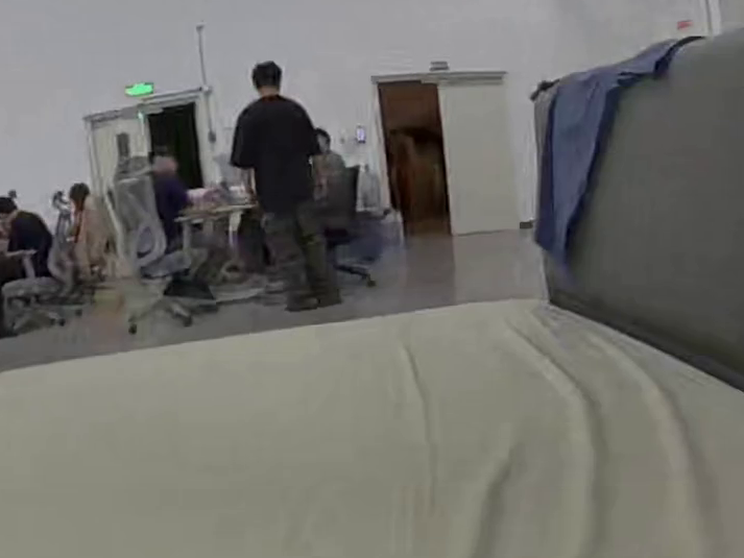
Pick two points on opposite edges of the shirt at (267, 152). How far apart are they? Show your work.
Real size ≈ 51.1 cm
Edges: (232, 149), (312, 156)
Apparent size = √((312 − 232)² + (156 − 149)²) = 80 px
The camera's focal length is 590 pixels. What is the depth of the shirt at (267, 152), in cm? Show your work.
Distance from the camera = focal length × real size / apparent size = 590 × 51.1 / 80 = 376.9 cm
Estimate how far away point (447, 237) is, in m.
7.292
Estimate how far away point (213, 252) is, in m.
4.313
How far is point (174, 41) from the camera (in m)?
6.208
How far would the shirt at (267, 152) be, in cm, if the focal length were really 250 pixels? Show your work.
Distance from the camera = focal length × real size / apparent size = 250 × 51.1 / 80 = 159.7 cm
